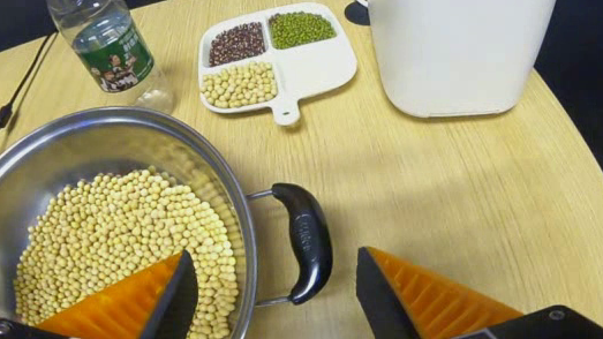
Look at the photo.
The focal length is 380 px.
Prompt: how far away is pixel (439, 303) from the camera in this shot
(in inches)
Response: 4.2 inches

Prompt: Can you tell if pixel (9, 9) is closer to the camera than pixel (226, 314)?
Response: No

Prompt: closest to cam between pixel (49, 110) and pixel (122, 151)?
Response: Pixel (122, 151)

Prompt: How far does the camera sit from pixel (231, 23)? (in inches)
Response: 16.0 inches

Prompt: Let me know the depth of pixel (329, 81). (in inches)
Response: 13.1 inches

